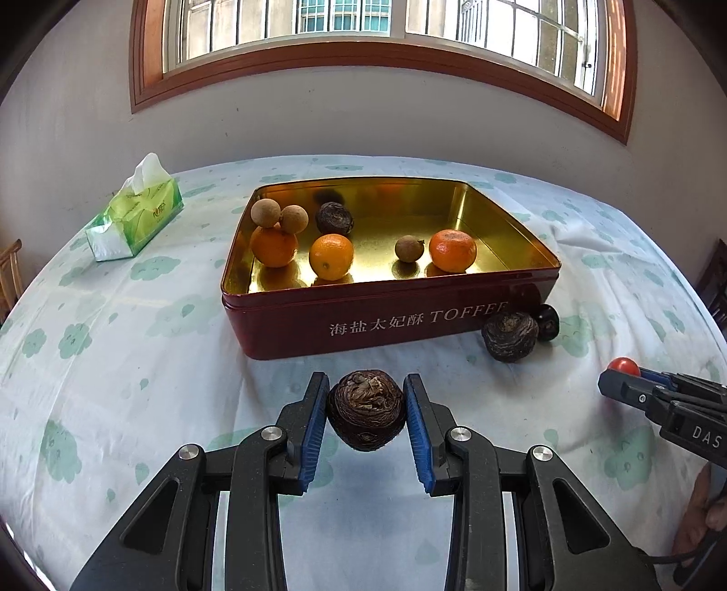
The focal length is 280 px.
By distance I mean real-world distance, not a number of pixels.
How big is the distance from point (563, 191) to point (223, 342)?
0.77 m

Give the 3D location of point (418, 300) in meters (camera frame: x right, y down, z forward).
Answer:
(0.030, -0.004, 0.156)

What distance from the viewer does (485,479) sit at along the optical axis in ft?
0.19

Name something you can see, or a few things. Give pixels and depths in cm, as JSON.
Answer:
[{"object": "green tissue pack", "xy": [136, 218], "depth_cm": 24.0}, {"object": "dark wrinkled fruit", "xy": [335, 218], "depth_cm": 25.9}, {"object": "red toffee tin", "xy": [386, 318], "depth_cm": 16.1}, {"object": "shiny black fruit", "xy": [546, 322], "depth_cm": 17.5}]

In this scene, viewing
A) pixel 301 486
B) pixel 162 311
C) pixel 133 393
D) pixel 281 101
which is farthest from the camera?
pixel 281 101

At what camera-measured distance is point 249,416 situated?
0.14 m

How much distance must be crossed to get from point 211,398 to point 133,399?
64mm

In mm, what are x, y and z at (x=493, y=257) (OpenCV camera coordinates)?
(131, -52, 263)

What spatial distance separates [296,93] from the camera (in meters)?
0.51

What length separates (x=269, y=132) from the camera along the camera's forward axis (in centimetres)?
57.8

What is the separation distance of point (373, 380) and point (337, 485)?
0.191 feet

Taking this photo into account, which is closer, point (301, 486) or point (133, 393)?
point (301, 486)

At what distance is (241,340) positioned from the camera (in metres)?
0.15

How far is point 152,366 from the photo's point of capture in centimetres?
15.2

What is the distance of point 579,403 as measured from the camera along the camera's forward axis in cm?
14.3

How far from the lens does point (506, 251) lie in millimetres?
247

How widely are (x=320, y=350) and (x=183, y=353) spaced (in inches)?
3.88

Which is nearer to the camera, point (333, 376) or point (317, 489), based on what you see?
point (317, 489)
